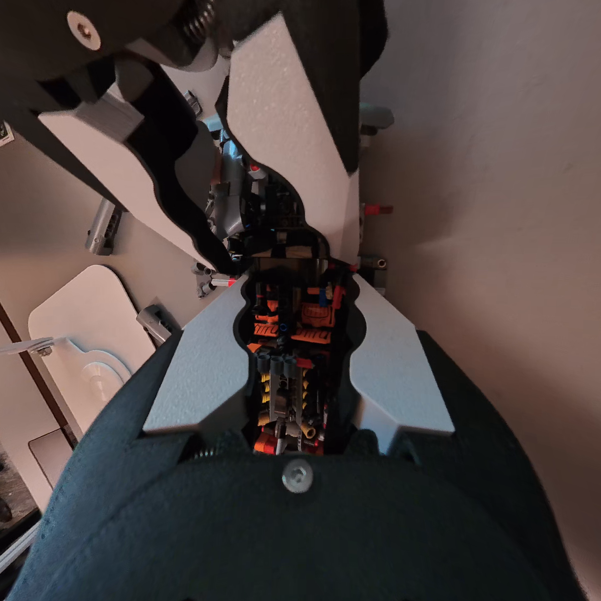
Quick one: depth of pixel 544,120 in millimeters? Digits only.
130
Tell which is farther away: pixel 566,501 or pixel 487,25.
pixel 566,501
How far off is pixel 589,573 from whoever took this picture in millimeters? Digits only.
166
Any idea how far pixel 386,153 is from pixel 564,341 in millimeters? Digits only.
152
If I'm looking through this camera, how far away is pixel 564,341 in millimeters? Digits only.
146
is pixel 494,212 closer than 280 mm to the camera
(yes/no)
yes
